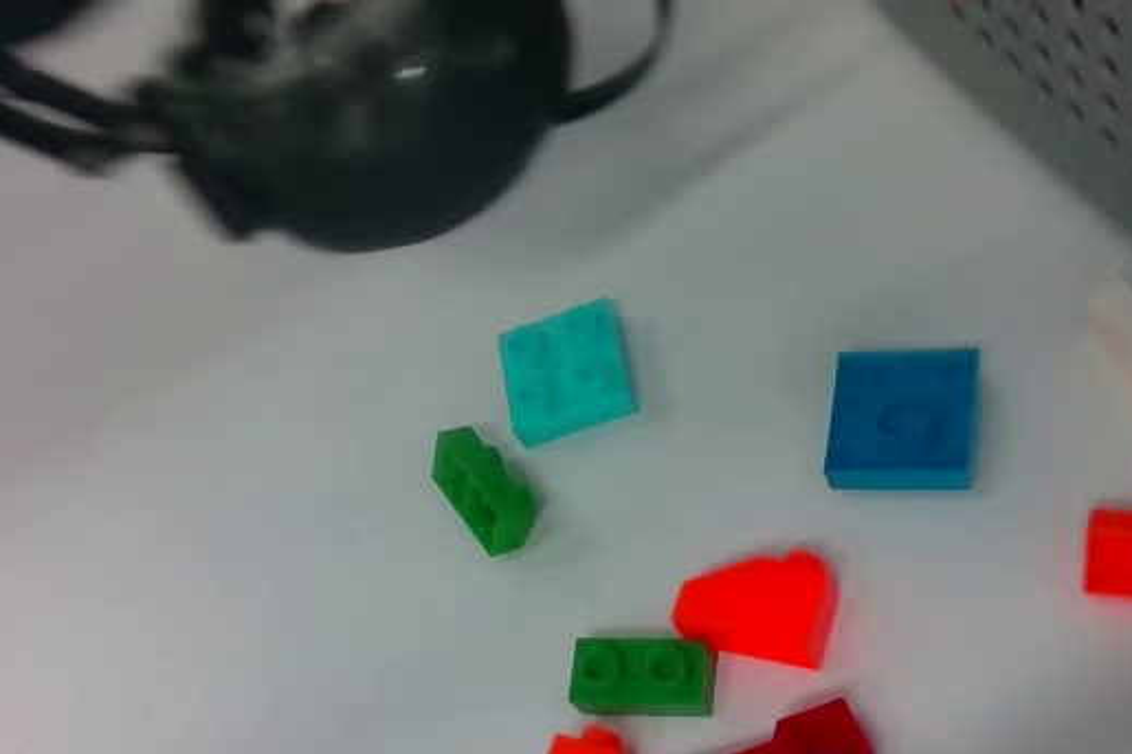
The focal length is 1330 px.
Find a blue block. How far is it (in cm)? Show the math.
Position in the image: (906, 405)
Opposite edges: (831, 418), (977, 418)
Apparent size = 977 - 831 = 146 px
Actual size ~ 3.2 cm
Distance = focal length * actual size / apparent size = 1330 * 3.2 / 146 = 29.2 cm
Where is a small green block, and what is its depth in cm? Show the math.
Position in the image: (623, 675)
Opposite edges: (572, 677), (713, 677)
Apparent size = 713 - 572 = 141 px
Actual size ~ 3.2 cm
Distance = focal length * actual size / apparent size = 1330 * 3.2 / 141 = 30.2 cm
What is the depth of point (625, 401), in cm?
33.3
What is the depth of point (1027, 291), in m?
0.316
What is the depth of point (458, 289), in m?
0.376
